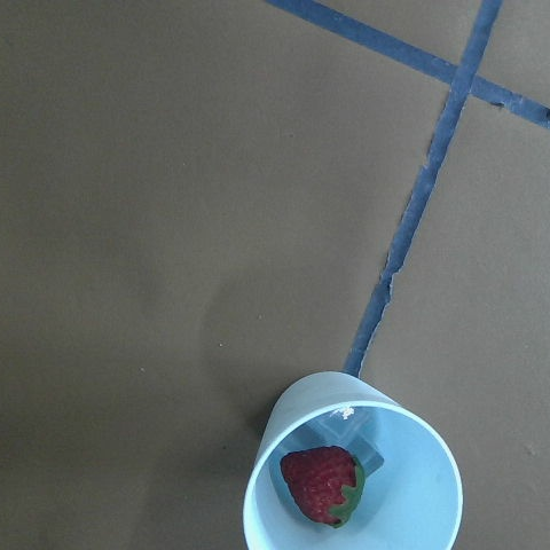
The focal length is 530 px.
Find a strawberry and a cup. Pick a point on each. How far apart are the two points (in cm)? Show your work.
Strawberry: at (324, 478), depth ≈ 23.5 cm
Cup: at (409, 510), depth ≈ 21.9 cm
Gap in the image plane ≈ 3.6 cm
Depth gap = 23.5 − 21.9 = 1.6 cm
Distance = √(gap in the image plane² + depth gap²) = √(3.6² + 1.6²) = 3.9 cm
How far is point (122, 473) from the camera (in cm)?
25.4
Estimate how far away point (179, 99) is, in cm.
24.4
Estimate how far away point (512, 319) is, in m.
0.276
